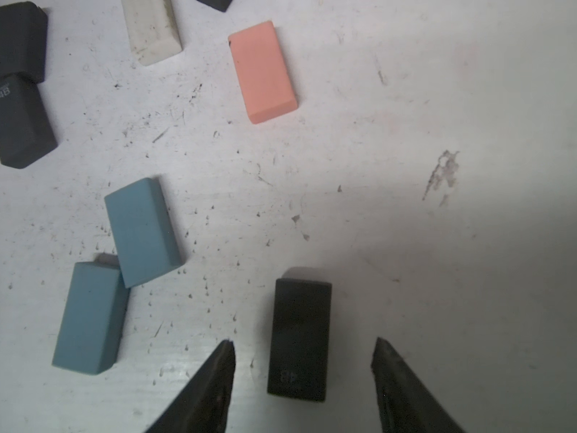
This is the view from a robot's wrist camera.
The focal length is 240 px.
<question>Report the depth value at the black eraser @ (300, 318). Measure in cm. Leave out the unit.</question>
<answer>10.5</answer>
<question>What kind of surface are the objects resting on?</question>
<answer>A scuffed, off-white flat surface</answer>
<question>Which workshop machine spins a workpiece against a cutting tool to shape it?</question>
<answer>A lathe</answer>
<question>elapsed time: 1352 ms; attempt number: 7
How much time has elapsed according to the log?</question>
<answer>The elapsed time is 1352 ms.</answer>
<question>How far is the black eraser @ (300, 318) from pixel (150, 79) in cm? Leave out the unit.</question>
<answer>14.8</answer>
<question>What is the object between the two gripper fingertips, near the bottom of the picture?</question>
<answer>A black rectangular block</answer>
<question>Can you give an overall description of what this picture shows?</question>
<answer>Small rectangular blocks in black, blue-grey, pink and off-white are scattered over a pale, marked surface. Two dark gripper fingers reach in from the bottom edge, on either side of a black block. The right side of the surface is mostly empty.</answer>
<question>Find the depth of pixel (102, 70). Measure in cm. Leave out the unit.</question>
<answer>15.1</answer>
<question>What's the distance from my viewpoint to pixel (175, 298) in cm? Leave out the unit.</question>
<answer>12.5</answer>
